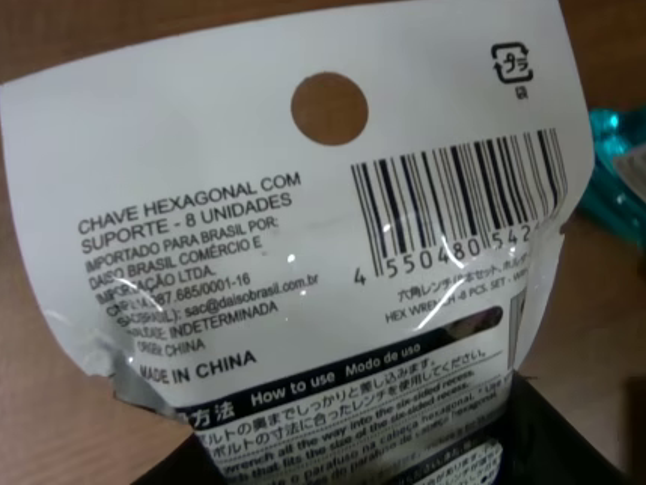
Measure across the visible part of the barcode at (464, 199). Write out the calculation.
True size ≈ 1.3 cm
Edge pixels: (452, 146), (473, 237)
Size in pixels = sqrt((473 - 452)^2 + (237 - 146)^2) = 93 px
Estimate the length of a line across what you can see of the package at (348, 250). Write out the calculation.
True size ≈ 7.2 cm
Edge pixels: (32, 285), (559, 228)
Size in pixels = sqrt((559 - 32)^2 + (285 - 228)^2) = 530 px
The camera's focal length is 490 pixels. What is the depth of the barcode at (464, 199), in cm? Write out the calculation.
Depth = focal length * true size / size in pixels = 490 * 1.3 / 93 = 6.8 cm
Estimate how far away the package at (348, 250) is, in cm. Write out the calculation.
Depth = focal length * true size / size in pixels = 490 * 7.2 / 530 = 6.7 cm
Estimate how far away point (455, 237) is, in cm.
6.6
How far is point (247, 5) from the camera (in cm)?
20.2
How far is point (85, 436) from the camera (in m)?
0.170
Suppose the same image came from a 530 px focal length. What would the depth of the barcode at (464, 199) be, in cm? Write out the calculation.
Depth = focal length * true size / size in pixels = 530 * 1.3 / 93 = 7.4 cm
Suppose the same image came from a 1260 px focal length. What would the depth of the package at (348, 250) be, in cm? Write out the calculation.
Depth = focal length * true size / size in pixels = 1260 * 7.2 / 530 = 17.1 cm
